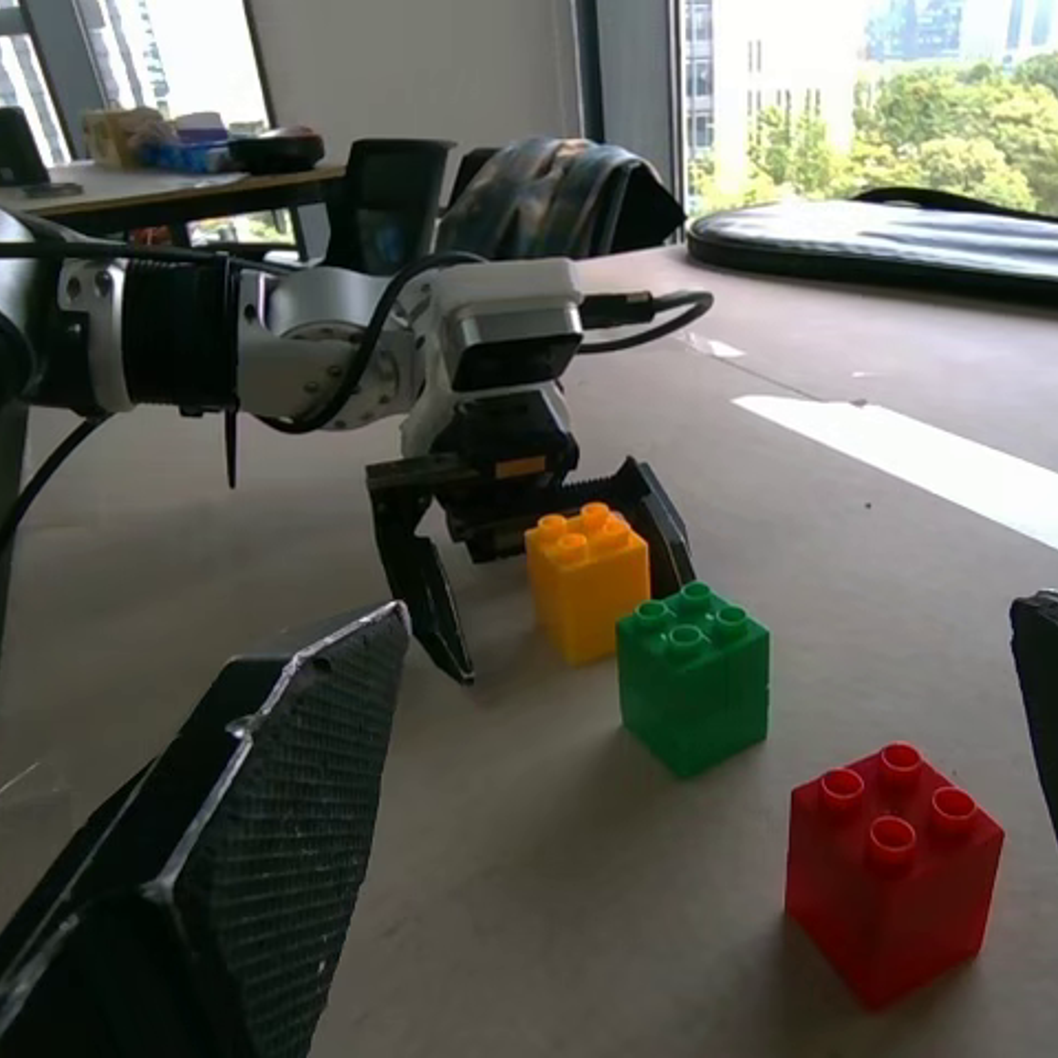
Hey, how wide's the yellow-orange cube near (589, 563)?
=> 0.039 meters
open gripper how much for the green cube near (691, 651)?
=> 0.041 meters
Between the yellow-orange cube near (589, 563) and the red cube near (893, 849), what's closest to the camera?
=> The red cube
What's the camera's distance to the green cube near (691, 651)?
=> 0.226 meters
